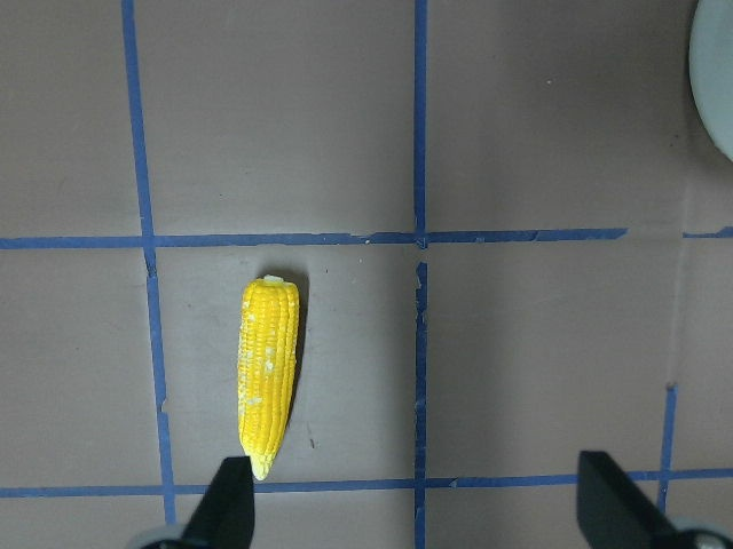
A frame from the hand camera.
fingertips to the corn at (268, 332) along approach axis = 270mm
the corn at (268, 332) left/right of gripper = left
